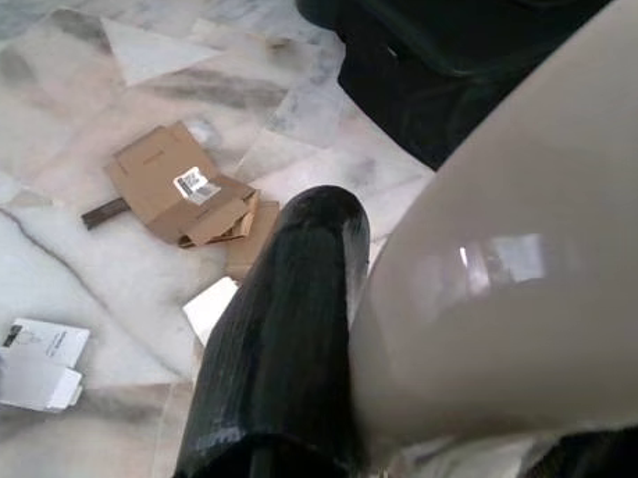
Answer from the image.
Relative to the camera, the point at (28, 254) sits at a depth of 876 mm.
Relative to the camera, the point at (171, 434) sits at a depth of 734 mm.
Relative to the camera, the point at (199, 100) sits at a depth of 1064 mm.
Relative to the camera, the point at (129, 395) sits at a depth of 762 mm.
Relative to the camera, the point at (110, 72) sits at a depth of 1104 mm.
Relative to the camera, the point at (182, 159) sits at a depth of 932 mm.
